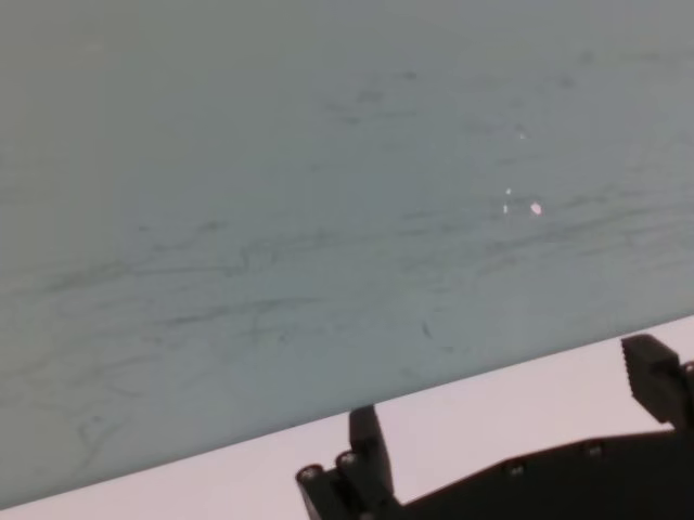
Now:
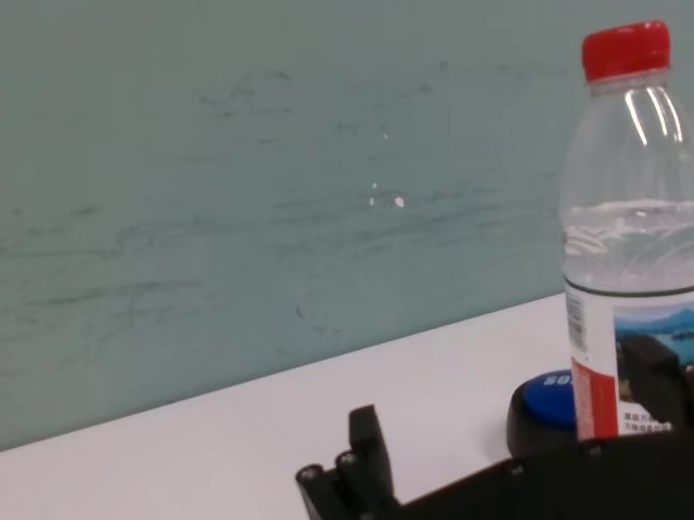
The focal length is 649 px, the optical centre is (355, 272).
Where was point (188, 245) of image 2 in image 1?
[310, 260]
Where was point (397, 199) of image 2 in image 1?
[533, 206]
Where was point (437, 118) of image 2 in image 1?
[579, 115]
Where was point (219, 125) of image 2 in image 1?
[343, 132]
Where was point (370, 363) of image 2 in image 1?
[505, 388]
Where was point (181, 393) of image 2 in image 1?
[303, 416]
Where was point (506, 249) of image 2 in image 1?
[657, 260]
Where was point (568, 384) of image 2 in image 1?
out of view
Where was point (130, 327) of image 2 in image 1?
[253, 347]
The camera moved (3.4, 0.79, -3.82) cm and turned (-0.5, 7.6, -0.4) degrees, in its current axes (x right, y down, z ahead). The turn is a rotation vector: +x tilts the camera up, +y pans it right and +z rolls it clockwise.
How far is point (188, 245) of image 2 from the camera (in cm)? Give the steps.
Match in image 1: (310, 260)
Lens distortion: small
With the camera's turn undone = (310, 260) rotated by (0.5, -7.6, 0.4) degrees = (222, 253)
Disparity in x = 222 - 188 = 34 px
Pixels from centre = 222 - 355 = -133 px
Depth = (focal length * move right - pixels from centre * move ahead) / disparity = (649 * 3.4 - (-133) * (-3.82)) / 34 = (2206.6 - 508.06) / 34 = 1698.54 / 34 = 50.0 cm
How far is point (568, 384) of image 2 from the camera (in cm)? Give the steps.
Match in image 1: out of view, so can't triangulate
Estimated depth ≈ 37.1 cm
